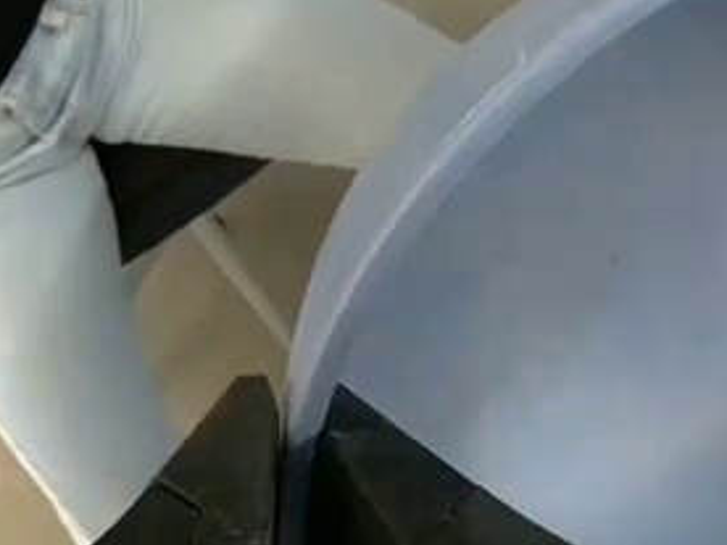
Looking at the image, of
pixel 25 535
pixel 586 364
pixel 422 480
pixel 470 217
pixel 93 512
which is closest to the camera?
pixel 422 480

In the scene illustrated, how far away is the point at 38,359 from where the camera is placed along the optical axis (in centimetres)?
65.4

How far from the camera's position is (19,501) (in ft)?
4.10

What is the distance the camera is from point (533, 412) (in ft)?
0.47

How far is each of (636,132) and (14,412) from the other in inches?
25.37

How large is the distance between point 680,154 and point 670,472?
0.175ft

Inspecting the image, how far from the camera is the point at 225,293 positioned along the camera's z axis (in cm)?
124.8

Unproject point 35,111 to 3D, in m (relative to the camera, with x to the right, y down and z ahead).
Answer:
(-0.239, -0.118, 0.598)

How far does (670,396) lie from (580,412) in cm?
1.6

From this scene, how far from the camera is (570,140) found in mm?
122

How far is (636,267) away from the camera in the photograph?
0.462ft

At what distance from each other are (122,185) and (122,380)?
168 millimetres

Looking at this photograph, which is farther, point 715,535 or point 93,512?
point 93,512

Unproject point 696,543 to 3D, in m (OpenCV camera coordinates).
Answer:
(0.054, 0.045, 0.151)

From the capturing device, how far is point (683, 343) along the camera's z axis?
14.7 cm

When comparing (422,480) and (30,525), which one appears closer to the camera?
(422,480)

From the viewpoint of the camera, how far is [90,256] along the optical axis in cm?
66.9

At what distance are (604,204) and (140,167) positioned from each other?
0.64 metres

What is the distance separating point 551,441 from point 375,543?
7.5cm

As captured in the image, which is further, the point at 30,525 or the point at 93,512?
the point at 30,525

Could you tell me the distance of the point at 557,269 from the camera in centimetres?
13.5

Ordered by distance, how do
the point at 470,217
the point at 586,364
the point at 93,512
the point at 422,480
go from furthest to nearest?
the point at 93,512 > the point at 586,364 > the point at 470,217 > the point at 422,480

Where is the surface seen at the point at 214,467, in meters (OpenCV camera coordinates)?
(-0.014, 0.018, 0.077)
